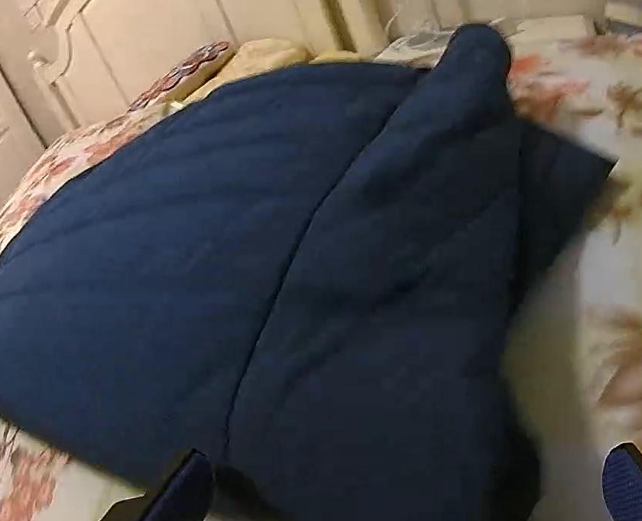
Of the surface at 24,209 and the surface at 640,485, the more distant from the viewpoint is the surface at 24,209.
The estimated depth of the surface at 111,483 from the camera is 206 mm.
Between the surface at 559,334 and the surface at 180,497, the greater distance from the camera belongs to the surface at 559,334.
The vector from the surface at 640,485 to the surface at 559,334 has a length of 94 mm.
